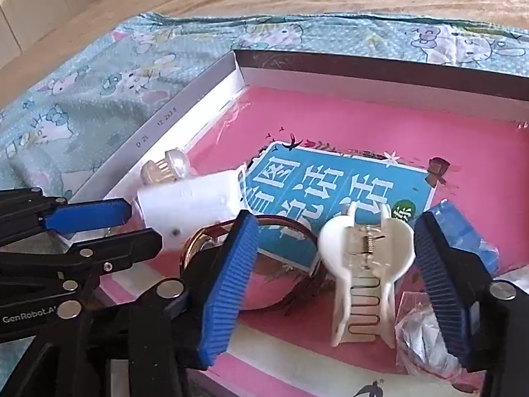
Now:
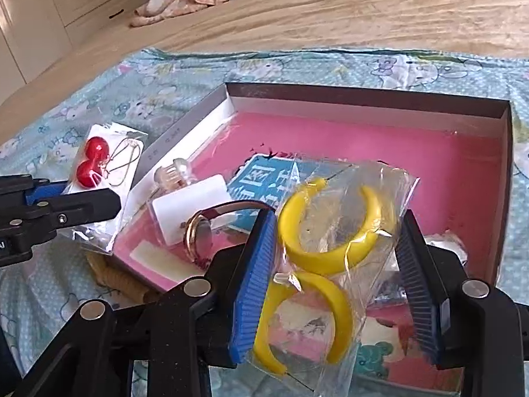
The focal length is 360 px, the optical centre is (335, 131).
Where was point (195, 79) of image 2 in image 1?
[197, 47]
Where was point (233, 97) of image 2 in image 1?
[243, 68]
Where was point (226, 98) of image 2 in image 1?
[235, 69]
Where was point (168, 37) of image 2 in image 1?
[169, 1]
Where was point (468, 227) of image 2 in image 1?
out of view
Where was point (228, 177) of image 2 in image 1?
[240, 173]
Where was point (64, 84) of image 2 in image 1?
[55, 54]
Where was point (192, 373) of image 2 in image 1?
on the gripper
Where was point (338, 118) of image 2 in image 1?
[379, 99]
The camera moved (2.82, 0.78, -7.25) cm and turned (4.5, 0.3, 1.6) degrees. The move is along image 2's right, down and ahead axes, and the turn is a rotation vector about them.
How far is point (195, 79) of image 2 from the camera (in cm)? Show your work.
In image 1: (197, 47)
Lens distortion: too large to triangulate
Depth ≈ 50.9 cm
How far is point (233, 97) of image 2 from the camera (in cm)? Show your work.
In image 1: (243, 68)
Lens distortion: small
Corrected for the turn = (243, 68) rotated by (-4.5, -0.3, -1.6) degrees = (241, 99)
Parallax in x = 241 - 233 = 8 px, too small to triangulate
Depth ≈ 39.5 cm
